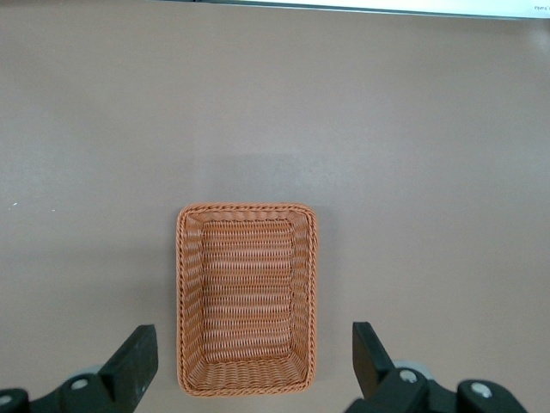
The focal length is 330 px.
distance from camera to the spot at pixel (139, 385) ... 0.129 m.
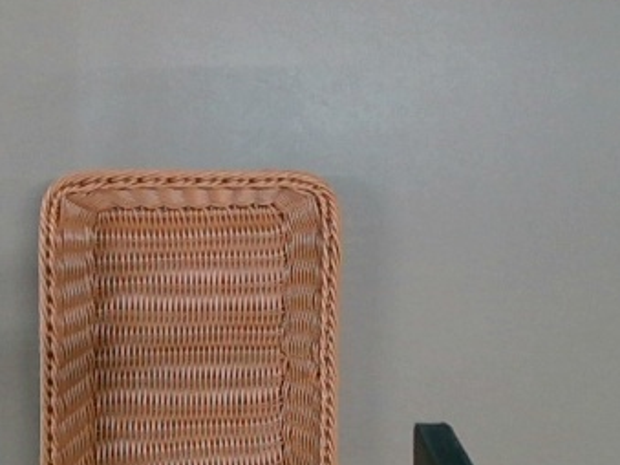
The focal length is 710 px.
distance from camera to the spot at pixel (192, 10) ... 0.613 m.
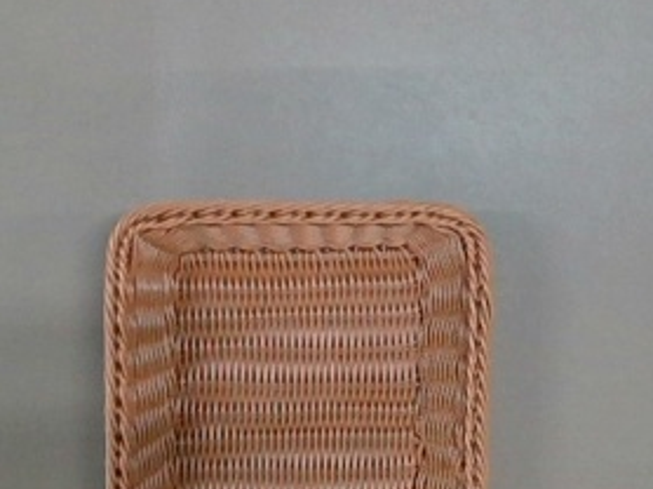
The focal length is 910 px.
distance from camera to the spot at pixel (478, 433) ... 0.588 m.
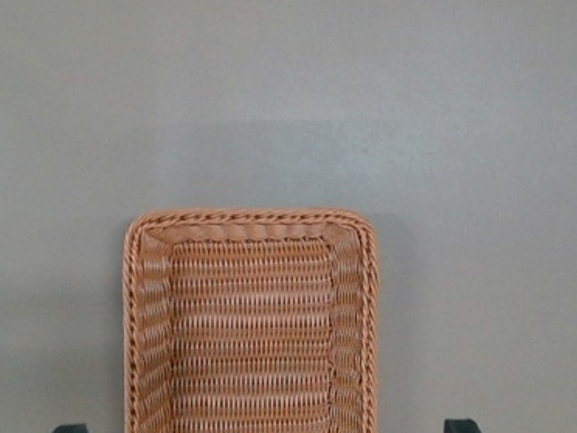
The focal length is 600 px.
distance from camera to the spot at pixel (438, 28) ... 0.641 m.
